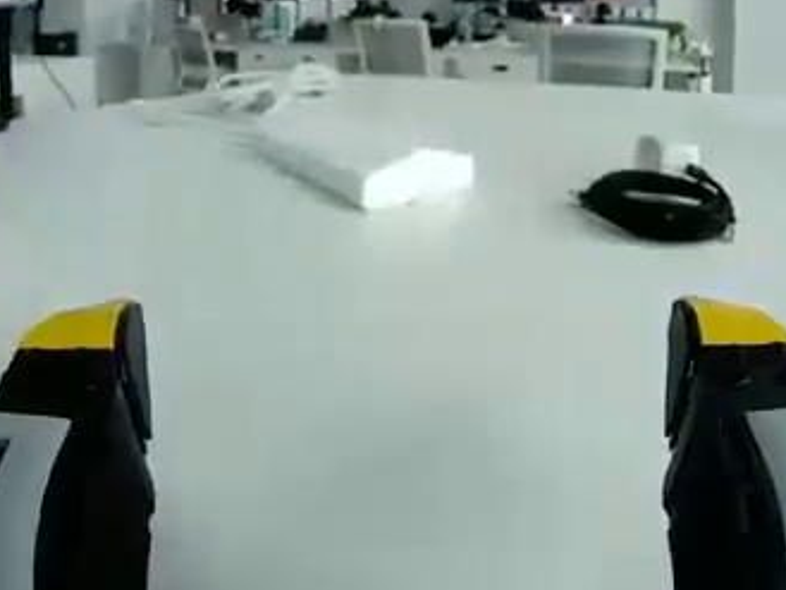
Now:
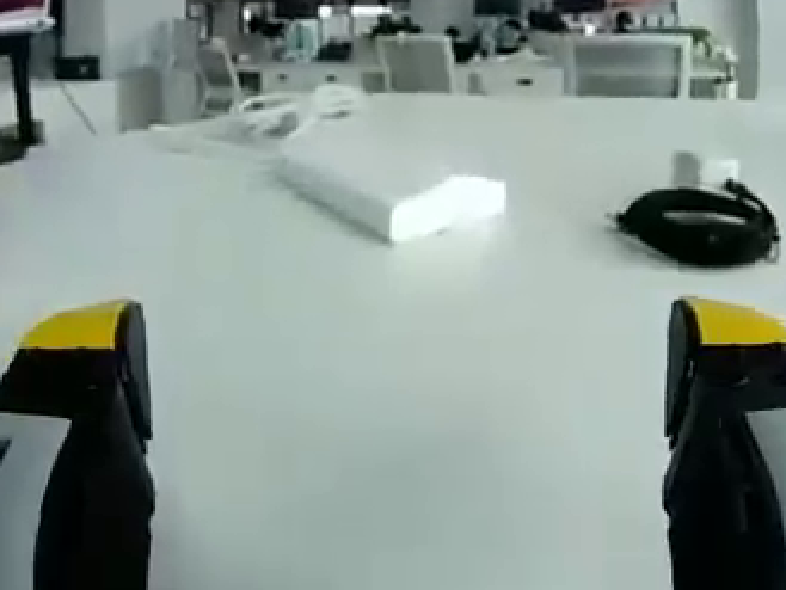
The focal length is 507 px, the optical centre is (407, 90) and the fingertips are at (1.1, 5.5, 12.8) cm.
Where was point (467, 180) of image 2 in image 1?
[433, 153]
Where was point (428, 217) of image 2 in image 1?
[398, 187]
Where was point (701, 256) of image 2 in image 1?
[658, 232]
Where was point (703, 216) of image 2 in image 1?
[662, 196]
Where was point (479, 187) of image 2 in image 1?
[445, 160]
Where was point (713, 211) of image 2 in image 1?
[672, 193]
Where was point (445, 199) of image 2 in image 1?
[414, 170]
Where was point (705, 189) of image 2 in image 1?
[666, 172]
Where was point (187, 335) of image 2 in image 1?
[175, 312]
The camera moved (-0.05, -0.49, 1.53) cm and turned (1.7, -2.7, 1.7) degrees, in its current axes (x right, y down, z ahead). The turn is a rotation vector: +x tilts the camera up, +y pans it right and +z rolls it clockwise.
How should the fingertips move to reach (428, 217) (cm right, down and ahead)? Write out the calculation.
In image 1: (398, 187)
Lens distortion: too large to triangulate
Depth by eye ≈ 30.9 cm
Right of the camera ≈ 1.3 cm
Down from the camera ≈ 7.9 cm
Offset = (right, down, depth) − fingertips = (1.3, 7.9, 30.9) − (1.1, 5.5, 12.8) = (0.2, 2.4, 18.1) cm
Between the fingers? no
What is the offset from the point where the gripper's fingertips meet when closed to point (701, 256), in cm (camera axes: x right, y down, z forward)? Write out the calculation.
In image 1: (658, 232)
Lens distortion: too large to triangulate
Depth by eye ≈ 23.5 cm
Right of the camera ≈ 16.2 cm
Down from the camera ≈ 9.2 cm
Offset = (right, down, depth) − fingertips = (16.2, 9.2, 23.5) − (1.1, 5.5, 12.8) = (15.1, 3.7, 10.7) cm
Between the fingers? no
